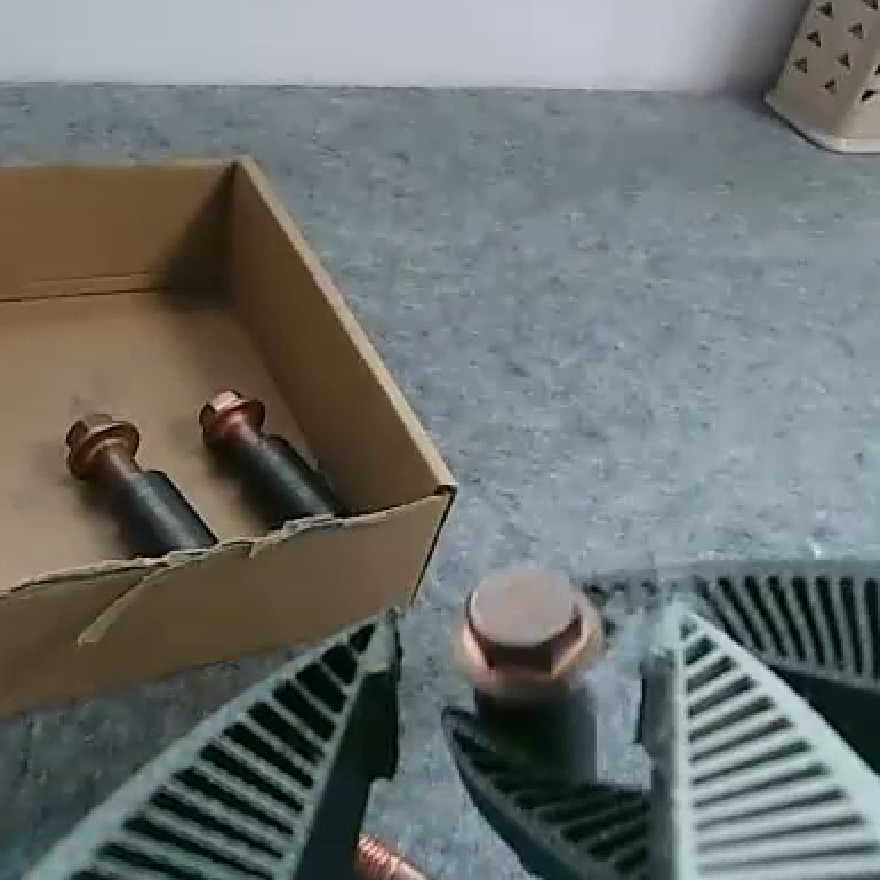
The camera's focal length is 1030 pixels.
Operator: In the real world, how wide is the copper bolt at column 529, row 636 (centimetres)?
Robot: around 2.0 centimetres
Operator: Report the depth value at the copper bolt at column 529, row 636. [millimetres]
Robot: around 137 millimetres
